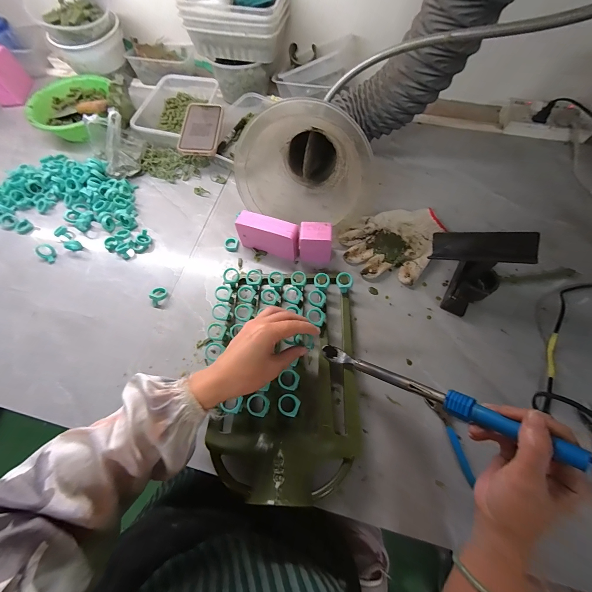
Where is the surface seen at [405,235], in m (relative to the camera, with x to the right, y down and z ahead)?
(0.209, -0.115, 0.535)

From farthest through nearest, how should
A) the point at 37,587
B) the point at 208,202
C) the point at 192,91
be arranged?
the point at 192,91 → the point at 208,202 → the point at 37,587

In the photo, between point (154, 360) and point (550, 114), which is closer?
point (154, 360)

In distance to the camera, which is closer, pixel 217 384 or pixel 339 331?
pixel 217 384

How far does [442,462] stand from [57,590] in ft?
1.375

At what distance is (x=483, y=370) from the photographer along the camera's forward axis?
42.6 cm

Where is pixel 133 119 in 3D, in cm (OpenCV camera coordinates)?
(-36.2, -39.2, 62.5)

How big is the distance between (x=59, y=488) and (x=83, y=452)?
3.0 centimetres

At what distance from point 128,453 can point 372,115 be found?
0.649 m

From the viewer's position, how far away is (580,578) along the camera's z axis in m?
0.358

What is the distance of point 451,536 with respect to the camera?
33.8 centimetres

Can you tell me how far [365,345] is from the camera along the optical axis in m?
0.450

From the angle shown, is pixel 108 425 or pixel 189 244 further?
pixel 189 244

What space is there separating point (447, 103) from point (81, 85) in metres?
0.941

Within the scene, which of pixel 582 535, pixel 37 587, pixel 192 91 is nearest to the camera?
pixel 37 587

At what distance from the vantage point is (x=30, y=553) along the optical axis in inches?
8.76

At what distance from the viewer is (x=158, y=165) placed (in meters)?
0.628

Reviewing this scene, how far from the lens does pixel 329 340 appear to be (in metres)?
0.453

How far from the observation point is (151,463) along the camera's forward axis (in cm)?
29.3

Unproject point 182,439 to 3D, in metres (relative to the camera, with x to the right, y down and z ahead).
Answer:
(-0.118, 0.148, 0.290)

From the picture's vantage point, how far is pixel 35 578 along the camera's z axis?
223 mm

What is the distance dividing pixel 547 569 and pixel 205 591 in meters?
0.457

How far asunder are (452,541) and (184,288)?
0.521m
